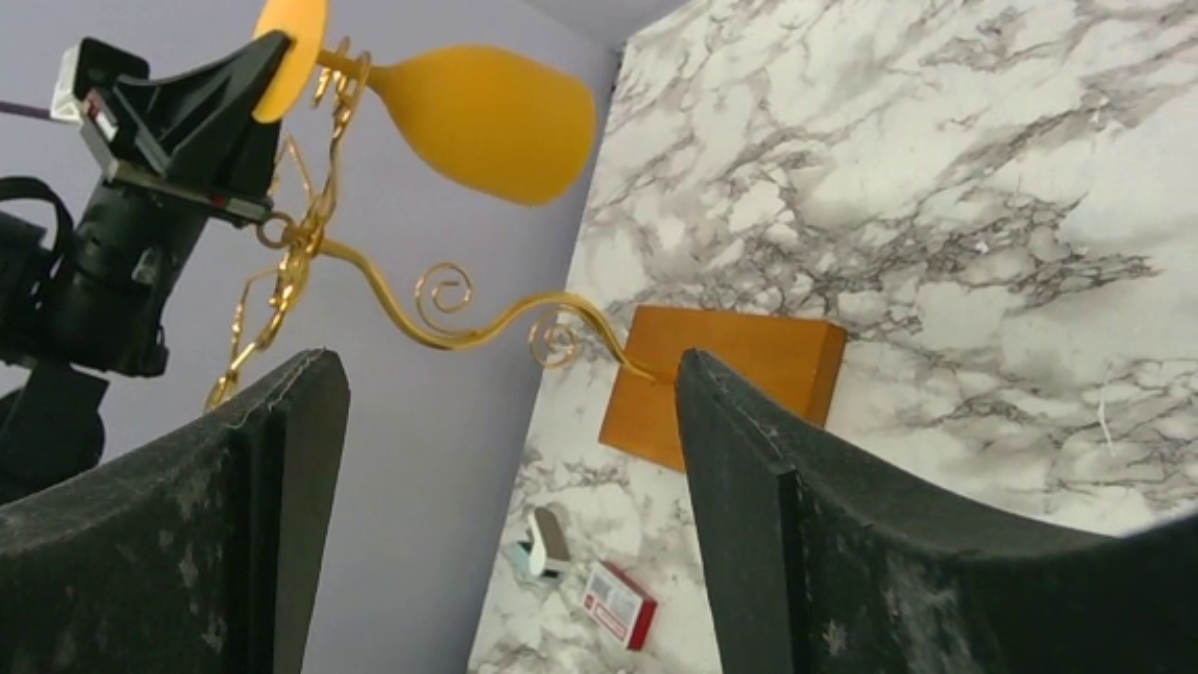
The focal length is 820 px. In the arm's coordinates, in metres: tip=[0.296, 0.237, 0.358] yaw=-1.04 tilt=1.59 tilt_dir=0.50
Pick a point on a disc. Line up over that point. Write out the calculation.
Disc: at (297, 5)
Where the gripper would land: right of the image
Gap right in the image ≈ -0.116 m
Gap up in the image ≈ 0.255 m
Image right, in the arm's axes = (cos(yaw), sin(yaw)) = (cos(-1.04), sin(-1.04)) = (0.506, -0.862)
Image up, in the arm's axes = (-sin(yaw), cos(yaw)) = (0.862, 0.506)
Move = gap right * image right + gap up * image up = -0.116 * (0.506, -0.862) + 0.255 * (0.862, 0.506) = (0.161, 0.229) m
Target = tip + move = (0.296, 0.237) + (0.161, 0.229) = (0.457, 0.466) m
Distance to move = sqrt(0.161^2 + 0.229^2) = 0.280 m
Already lined up (within 0.02 m)? 0.280 >= 0.02, so no
